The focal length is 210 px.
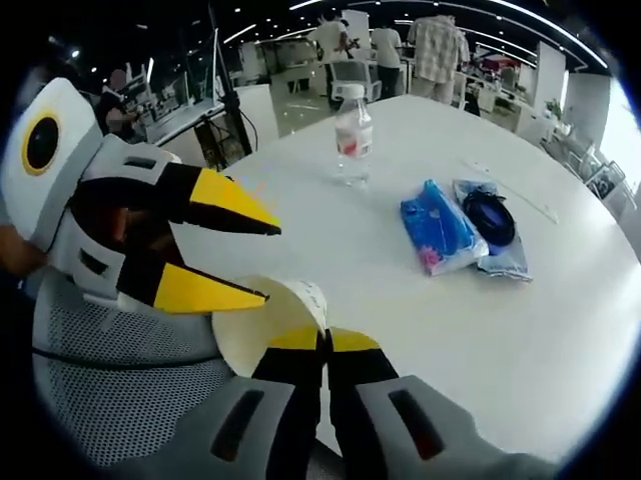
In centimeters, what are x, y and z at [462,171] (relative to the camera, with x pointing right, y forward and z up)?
(30.7, 38.1, 14.3)

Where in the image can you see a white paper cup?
(258,322)

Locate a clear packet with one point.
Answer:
(508, 263)

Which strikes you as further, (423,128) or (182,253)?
(423,128)

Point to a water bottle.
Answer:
[352,141]

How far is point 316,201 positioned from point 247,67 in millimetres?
5839

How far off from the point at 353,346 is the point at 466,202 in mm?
329

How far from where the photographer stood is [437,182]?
36.1 centimetres

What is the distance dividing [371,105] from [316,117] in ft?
8.27

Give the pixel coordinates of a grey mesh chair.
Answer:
(121, 400)

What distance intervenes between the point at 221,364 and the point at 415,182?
0.42 m

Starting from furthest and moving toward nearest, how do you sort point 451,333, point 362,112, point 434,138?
point 434,138
point 362,112
point 451,333

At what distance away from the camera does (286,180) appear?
0.40m

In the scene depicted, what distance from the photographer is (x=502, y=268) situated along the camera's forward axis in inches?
8.36

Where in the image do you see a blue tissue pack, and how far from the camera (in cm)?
(437, 228), 26.1 cm

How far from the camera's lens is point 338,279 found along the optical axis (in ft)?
0.84

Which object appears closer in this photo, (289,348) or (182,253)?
(289,348)

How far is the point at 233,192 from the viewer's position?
94 millimetres

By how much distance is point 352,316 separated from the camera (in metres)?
0.22

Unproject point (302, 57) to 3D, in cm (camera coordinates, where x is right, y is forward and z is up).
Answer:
(-51.0, 384.8, 444.0)

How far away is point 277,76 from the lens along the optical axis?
4.24m

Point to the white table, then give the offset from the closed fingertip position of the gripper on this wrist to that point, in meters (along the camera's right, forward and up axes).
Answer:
[451,330], offset (0.134, 0.064, -0.052)

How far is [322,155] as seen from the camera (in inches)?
17.90
